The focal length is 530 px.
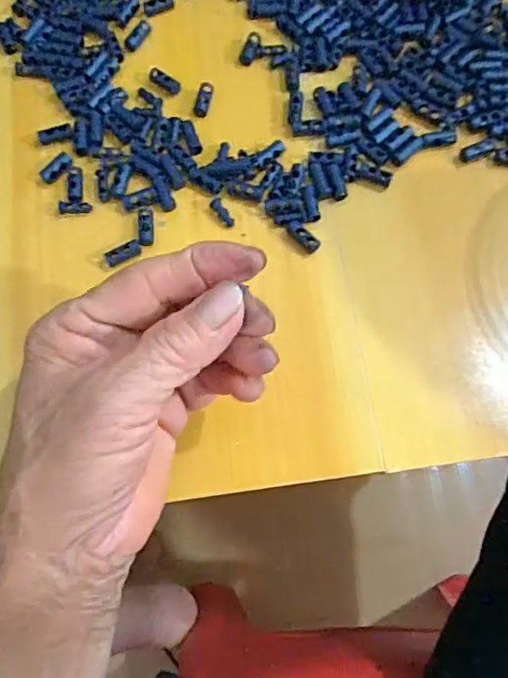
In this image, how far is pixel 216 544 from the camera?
0.680 meters

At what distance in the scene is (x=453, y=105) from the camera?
0.945 feet

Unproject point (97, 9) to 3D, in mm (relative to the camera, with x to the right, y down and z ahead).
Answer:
(-92, -194, 310)

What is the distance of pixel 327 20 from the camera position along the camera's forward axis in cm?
30.6

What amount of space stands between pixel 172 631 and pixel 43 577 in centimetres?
43.0

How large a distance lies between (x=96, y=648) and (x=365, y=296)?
0.190 metres

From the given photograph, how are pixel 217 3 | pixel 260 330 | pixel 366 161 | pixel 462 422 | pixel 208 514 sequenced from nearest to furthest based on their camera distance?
pixel 260 330, pixel 462 422, pixel 366 161, pixel 217 3, pixel 208 514

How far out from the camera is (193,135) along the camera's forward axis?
0.285 metres

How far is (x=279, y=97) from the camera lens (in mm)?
295

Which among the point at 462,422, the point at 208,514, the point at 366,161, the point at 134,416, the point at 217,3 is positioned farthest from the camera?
the point at 208,514

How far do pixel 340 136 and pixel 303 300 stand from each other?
9.5 cm

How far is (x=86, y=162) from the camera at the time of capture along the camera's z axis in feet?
0.922

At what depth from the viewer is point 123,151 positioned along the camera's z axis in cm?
28.4

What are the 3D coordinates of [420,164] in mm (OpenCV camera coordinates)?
(89, -93, 281)

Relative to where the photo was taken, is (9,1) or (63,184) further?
(9,1)

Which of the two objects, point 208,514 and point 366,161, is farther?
point 208,514

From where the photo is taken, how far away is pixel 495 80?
29.2 centimetres

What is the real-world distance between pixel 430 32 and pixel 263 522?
58.0cm

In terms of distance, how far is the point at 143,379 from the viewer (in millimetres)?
168

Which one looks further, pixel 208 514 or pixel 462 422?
pixel 208 514

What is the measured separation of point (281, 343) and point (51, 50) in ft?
0.709

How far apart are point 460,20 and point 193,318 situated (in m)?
0.257

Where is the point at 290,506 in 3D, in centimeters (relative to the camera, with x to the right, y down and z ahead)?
(4.8, 22.2, 69.9)
